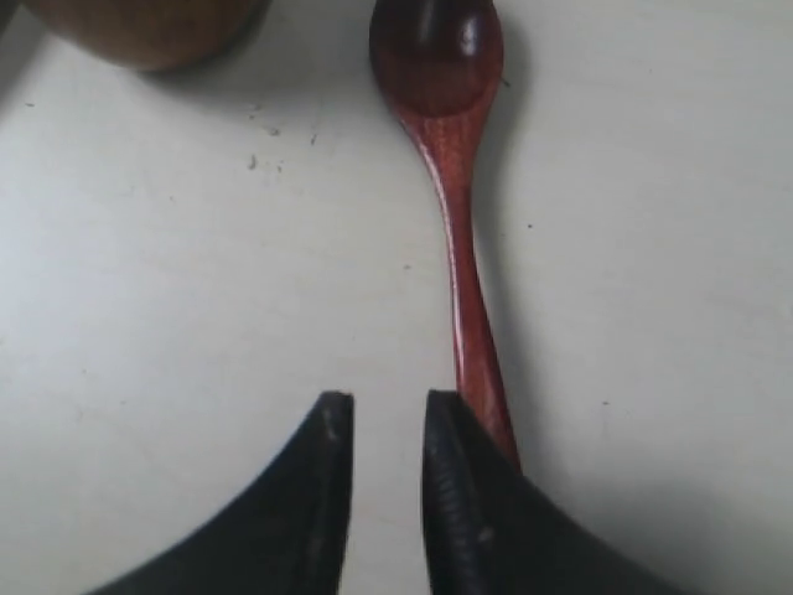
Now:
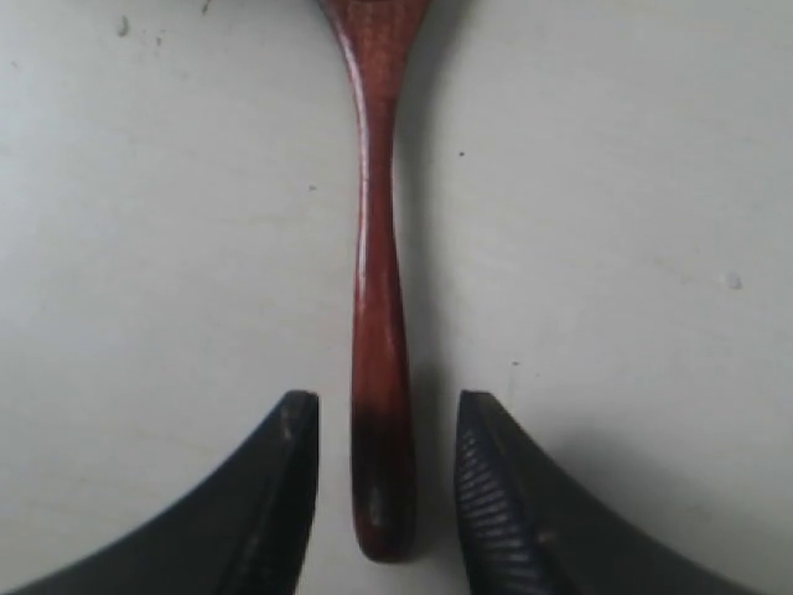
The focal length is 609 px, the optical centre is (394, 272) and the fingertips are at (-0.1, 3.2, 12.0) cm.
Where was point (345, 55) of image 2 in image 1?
[425, 159]
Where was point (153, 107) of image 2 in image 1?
[276, 218]
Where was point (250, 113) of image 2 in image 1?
[353, 214]
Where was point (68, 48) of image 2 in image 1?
[210, 182]
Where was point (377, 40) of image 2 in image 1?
[450, 145]
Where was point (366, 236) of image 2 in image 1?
[458, 298]
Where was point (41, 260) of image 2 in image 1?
[189, 348]
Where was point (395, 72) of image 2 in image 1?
[467, 167]
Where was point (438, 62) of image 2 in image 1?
[500, 157]
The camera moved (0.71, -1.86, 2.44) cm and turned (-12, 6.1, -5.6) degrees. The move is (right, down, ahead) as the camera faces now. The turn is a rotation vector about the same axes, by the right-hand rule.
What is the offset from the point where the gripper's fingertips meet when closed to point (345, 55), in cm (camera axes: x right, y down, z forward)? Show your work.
In image 1: (425, 159)
Lens distortion: small
Without the rotation = (425, 159) rotated by (12, -6.1, 5.6) degrees = (378, 20)
Shift in y = 20 - 55 = -35 px
Pixels from centre = 20 - 272 = -252 px
Depth = (focal length * move down - pixels from centre * move ahead) / shift = (609 * (-1.86) - (-252) * 2.44) / (-35) = (-1132.74 - (-614.88)) / (-35) = -517.86 / (-35) = 14.8 cm
Right of the camera = (x - centre x) * depth / focal length = (345 - 394) * 14.8 / 609 = -1.2 cm
Down from the camera = (y - centre y) * depth / focal length = (55 - 272) * 14.8 / 609 = -5.3 cm
Offset = (right, down, depth) - fingertips = (-1.2, -5.3, 14.8) - (-0.1, 3.2, 12.0) = (-1.1, -8.5, 2.8) cm
Between the fingers? no
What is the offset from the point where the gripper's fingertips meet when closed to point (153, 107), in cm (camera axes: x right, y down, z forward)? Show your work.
In image 1: (276, 218)
Lens distortion: small
Without the rotation = (276, 218) rotated by (12, -6.1, 5.6) degrees = (213, 66)
Shift in x = 213 - 153 = 60 px
Pixels from centre = 213 - 394 = -181 px
Depth = (focal length * move right - pixels from centre * move ahead) / shift = (609 * 0.71 - (-181) * 2.44) / 60 = (432.39 - (-441.64)) / 60 = 874.03 / 60 = 14.6 cm
Right of the camera = (x - centre x) * depth / focal length = (153 - 394) * 14.6 / 609 = -5.8 cm
Down from the camera = (y - centre y) * depth / focal length = (107 - 272) * 14.6 / 609 = -4.0 cm
Offset = (right, down, depth) - fingertips = (-5.8, -4.0, 14.6) - (-0.1, 3.2, 12.0) = (-5.7, -7.2, 2.6) cm
Between the fingers? no
